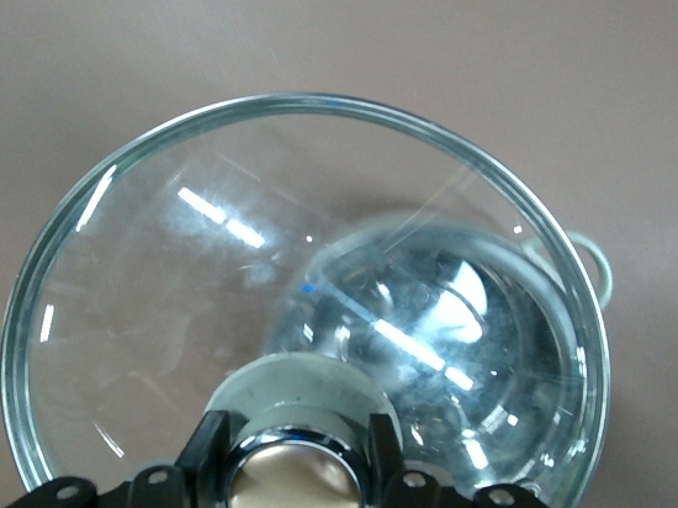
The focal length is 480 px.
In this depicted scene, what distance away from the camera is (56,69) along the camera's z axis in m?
0.451

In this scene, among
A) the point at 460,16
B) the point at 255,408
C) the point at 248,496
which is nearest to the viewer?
the point at 248,496

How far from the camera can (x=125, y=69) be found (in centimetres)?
44.8

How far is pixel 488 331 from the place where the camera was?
206 millimetres

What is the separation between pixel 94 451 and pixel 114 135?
0.336m

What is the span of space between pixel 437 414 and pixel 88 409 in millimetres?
159

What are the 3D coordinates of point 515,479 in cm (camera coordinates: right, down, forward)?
(7.7, 9.8, 20.4)

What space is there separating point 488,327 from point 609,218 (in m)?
0.308

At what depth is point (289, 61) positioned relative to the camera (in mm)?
441

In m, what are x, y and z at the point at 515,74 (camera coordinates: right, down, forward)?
(0.157, -0.159, 0.432)

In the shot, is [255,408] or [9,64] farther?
[9,64]

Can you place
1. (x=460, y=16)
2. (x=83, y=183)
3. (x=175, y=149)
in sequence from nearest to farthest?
(x=83, y=183)
(x=175, y=149)
(x=460, y=16)

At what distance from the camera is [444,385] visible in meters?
0.210

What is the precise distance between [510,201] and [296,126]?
27.1 cm

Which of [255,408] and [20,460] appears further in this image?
[20,460]

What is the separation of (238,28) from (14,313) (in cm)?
34.3

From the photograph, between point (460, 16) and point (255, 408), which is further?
point (460, 16)

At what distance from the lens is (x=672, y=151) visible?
43.3cm

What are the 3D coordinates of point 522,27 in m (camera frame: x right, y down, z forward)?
(0.160, -0.197, 0.427)

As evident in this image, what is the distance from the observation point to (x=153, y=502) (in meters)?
0.100

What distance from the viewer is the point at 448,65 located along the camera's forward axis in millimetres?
434

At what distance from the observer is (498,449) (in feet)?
0.677

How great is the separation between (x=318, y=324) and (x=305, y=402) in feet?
0.198
